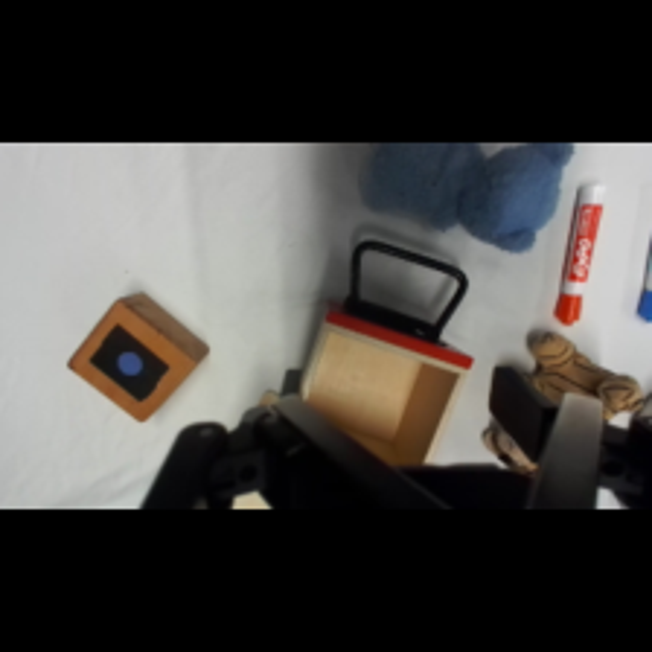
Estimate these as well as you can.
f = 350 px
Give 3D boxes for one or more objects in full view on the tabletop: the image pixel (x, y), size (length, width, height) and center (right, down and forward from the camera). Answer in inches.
red dry erase marker: [580, 254]; [4.8, 0.9, 0.6]; [9.0, -2.5, 12.7] in
orange wooden block: [138, 353]; [3.7, 3.5, 1.5]; [-7.0, 1.1, 13.6] in

